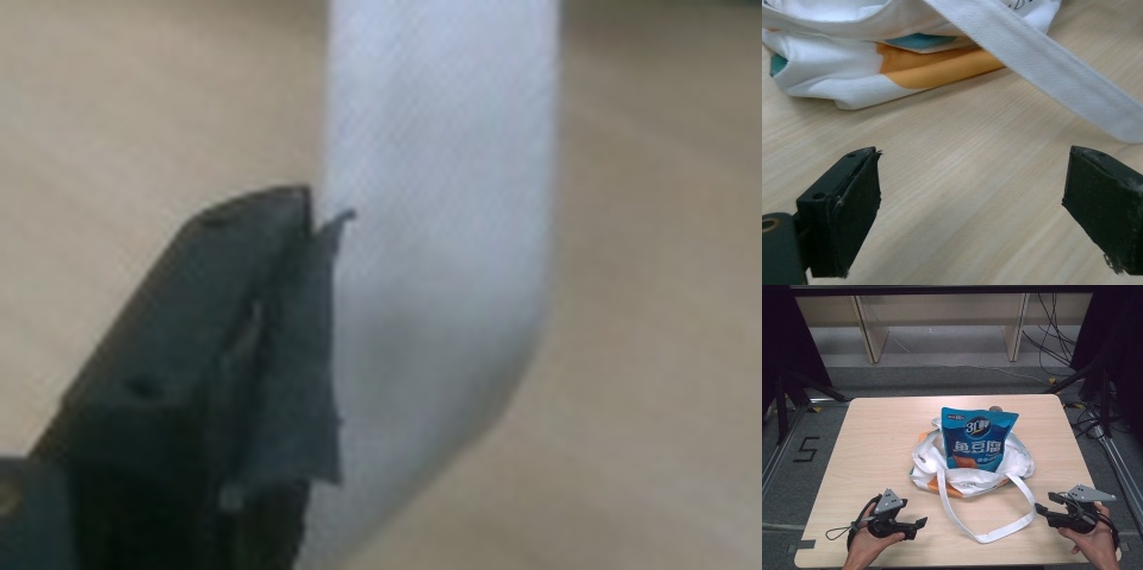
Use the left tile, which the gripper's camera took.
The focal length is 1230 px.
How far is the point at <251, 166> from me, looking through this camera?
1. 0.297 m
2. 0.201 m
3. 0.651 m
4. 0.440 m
2.
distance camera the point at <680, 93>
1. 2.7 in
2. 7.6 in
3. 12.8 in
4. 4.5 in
2.
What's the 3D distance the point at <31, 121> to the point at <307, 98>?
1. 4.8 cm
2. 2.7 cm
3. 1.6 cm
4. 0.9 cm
1.
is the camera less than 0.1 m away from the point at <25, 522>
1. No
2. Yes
2.
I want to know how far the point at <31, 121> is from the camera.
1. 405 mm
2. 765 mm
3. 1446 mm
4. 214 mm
4.
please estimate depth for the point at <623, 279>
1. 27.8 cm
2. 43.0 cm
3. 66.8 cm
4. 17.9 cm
4.
